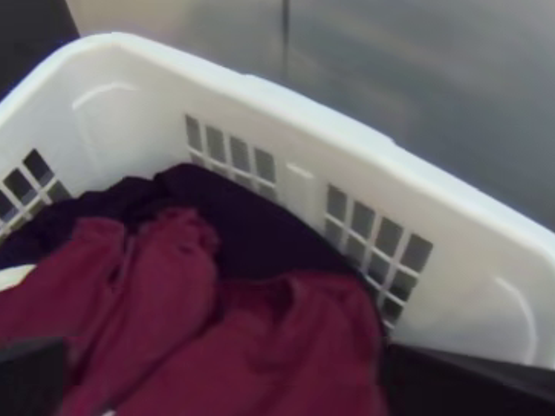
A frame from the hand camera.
The white basket at 457,208 is how far from the camera?
1) 437 millimetres 2) 283 millimetres
2) 283 millimetres
Point 301,161 is how far from the camera?
1) 697 millimetres 2) 340 millimetres
2) 340 millimetres
Point 173,190 is how far from the camera?
1) 204 millimetres 2) 146 millimetres 3) 403 millimetres 4) 287 millimetres
3) 403 millimetres
Point 506,139 is how far from the camera?
1) 172 millimetres 2) 548 millimetres 3) 307 millimetres
2) 548 millimetres
Point 104,169 is how far from the camera?
1) 954 millimetres 2) 436 millimetres
2) 436 millimetres
